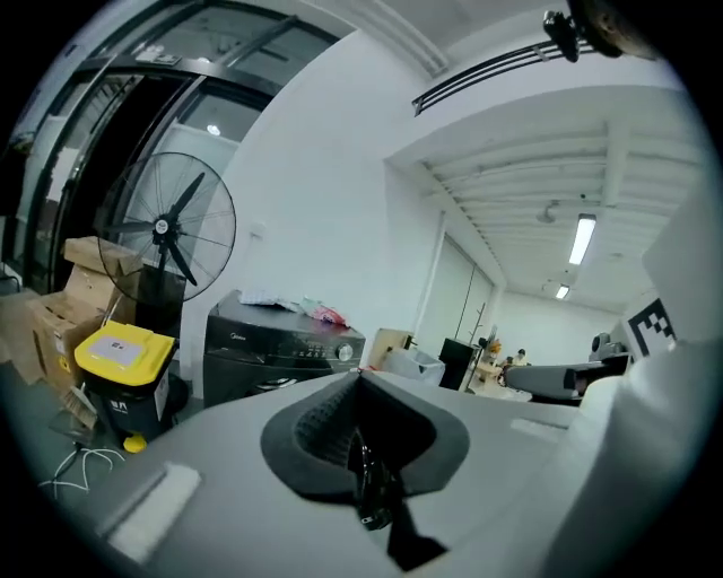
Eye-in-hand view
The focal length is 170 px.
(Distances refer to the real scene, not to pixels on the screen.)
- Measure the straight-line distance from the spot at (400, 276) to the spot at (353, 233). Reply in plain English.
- Best guess: 71 centimetres.
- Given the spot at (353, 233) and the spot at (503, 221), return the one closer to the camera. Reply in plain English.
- I'd say the spot at (353, 233).
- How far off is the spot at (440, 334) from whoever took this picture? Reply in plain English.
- Around 270 centimetres.
